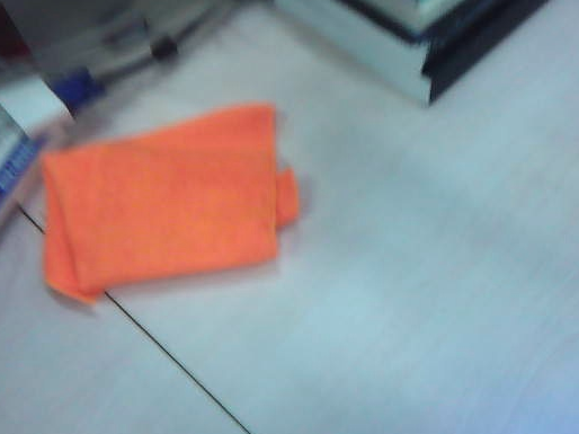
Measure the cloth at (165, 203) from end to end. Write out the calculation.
Real span ~ 19.6 cm
Edge pixels: (46, 231), (292, 174)
Span in the image = sqrt((292 - 46)**2 + (231 - 174)**2) = 253 px
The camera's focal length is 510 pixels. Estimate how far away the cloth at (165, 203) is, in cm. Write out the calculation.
Depth = focal length * real span / span in the image = 510 * 19.6 / 253 = 39.5 cm
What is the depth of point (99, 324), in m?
0.382
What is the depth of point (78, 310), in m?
0.386
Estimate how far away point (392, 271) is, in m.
0.411
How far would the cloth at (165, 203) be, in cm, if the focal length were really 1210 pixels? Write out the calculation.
Depth = focal length * real span / span in the image = 1210 * 19.6 / 253 = 93.7 cm
